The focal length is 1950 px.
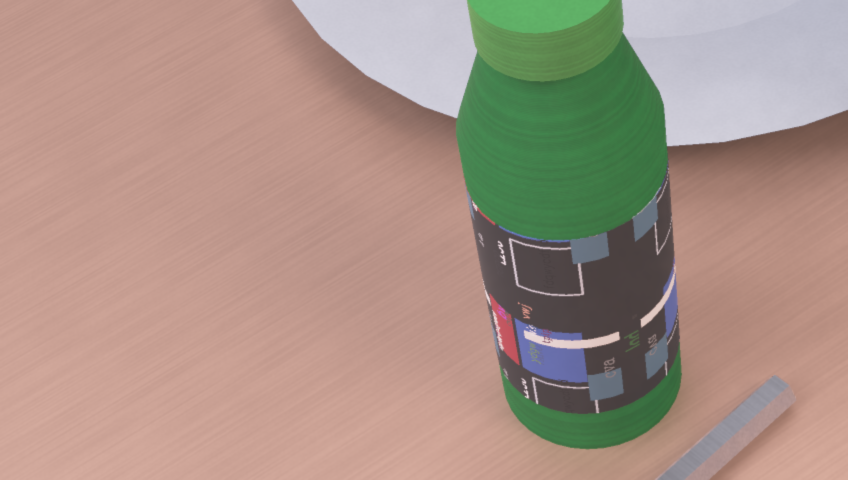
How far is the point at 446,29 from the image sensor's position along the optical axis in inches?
21.42

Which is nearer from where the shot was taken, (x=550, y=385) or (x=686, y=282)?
(x=550, y=385)

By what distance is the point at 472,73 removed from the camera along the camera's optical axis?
15.57 inches

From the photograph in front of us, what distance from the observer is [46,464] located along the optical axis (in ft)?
1.579

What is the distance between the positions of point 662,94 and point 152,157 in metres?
0.143

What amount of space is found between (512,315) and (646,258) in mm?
34

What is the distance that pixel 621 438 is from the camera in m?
0.460

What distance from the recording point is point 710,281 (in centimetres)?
48.9

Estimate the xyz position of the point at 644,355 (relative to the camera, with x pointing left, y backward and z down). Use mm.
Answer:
(-50, -440, 26)

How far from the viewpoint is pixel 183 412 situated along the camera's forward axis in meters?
0.486

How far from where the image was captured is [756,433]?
453 millimetres

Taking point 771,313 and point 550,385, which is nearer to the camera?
point 550,385

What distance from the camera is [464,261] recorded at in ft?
1.653

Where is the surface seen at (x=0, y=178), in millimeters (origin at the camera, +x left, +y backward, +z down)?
(119, -546, -17)

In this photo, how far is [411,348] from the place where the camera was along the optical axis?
1.602 ft

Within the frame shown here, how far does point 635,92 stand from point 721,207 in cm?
12.0

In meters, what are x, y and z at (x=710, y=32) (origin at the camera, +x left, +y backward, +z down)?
(-0.079, -0.538, -0.057)

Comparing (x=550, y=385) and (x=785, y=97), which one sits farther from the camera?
(x=785, y=97)

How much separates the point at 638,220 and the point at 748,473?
8.0 cm

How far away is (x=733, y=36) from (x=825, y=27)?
25 millimetres

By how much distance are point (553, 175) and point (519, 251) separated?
0.026 m
